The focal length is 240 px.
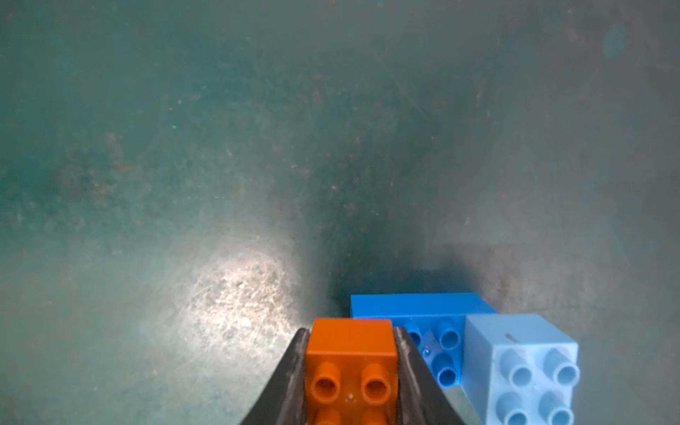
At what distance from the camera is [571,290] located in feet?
0.412

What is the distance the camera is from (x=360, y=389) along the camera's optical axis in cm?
7.2

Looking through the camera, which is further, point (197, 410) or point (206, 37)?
point (197, 410)

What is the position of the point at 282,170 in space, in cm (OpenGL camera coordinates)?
(-2.8, 1.7, -11.1)

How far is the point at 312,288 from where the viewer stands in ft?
0.389

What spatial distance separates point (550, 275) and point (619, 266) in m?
0.038

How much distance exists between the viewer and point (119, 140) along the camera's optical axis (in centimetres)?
10.5

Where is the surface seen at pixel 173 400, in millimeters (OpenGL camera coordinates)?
(-87, -91, -122)

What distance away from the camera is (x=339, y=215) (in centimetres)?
11.5

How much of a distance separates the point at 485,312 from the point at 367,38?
0.122 m

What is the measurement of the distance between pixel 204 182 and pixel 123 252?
5.0cm

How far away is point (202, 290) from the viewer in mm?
115

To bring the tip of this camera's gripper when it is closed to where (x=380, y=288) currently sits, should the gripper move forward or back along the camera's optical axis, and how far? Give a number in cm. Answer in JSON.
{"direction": "forward", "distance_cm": 2.5}

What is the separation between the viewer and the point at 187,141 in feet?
0.350

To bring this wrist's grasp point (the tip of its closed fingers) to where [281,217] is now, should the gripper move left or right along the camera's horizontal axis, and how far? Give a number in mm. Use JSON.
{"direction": "left", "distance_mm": 29}

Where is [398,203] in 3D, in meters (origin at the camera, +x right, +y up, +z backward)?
(0.028, 0.003, -0.115)

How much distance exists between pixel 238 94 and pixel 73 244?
0.330ft

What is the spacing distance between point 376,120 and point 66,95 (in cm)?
13.5

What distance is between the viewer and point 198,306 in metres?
0.116

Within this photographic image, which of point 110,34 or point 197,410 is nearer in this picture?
point 110,34

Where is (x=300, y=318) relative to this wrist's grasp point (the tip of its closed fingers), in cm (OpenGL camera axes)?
(-2.1, 0.0, -2.5)

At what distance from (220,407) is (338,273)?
0.091 m

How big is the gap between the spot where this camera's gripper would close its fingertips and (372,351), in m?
0.026

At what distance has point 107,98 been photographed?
0.103m
